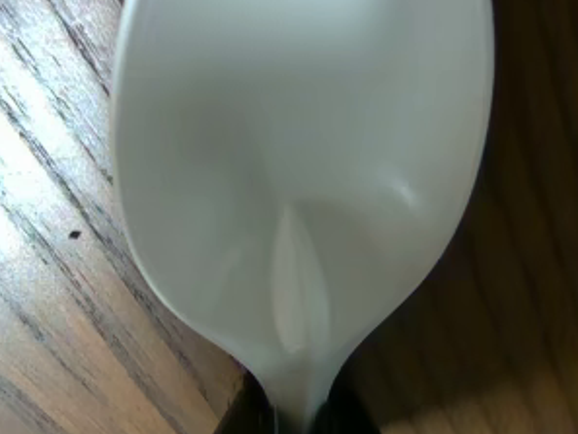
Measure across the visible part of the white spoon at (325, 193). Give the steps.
Actual size ≈ 4.2 cm
Endpoints: (119, 193), (468, 193)
Size in pixels = 468 - 119 = 349 px
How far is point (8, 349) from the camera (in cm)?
8.8
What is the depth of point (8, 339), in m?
0.087
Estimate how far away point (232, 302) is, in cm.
8.1
